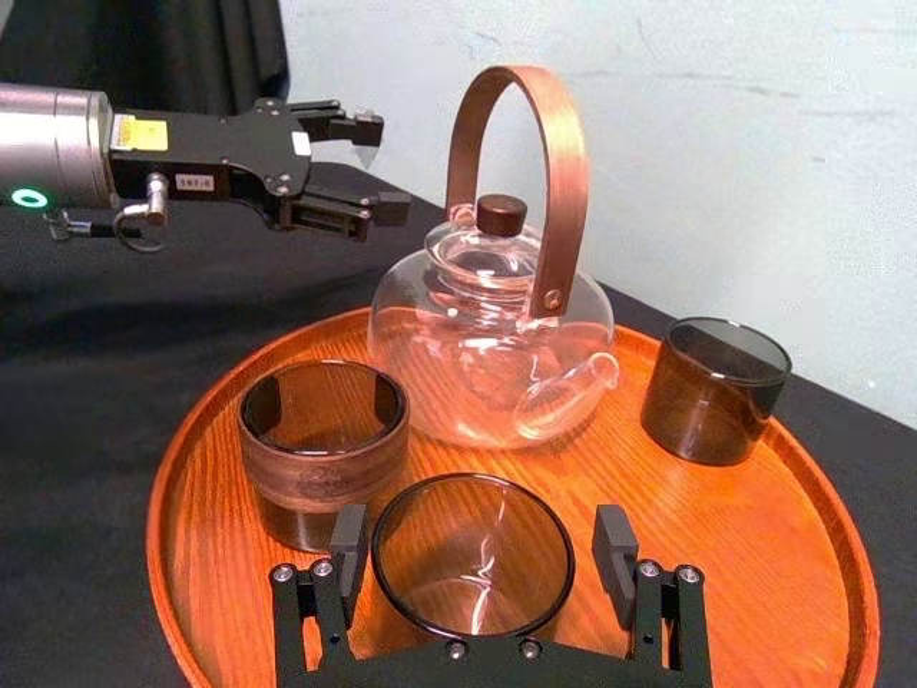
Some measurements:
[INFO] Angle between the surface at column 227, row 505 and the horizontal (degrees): 1°
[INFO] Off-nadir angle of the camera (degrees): 59°
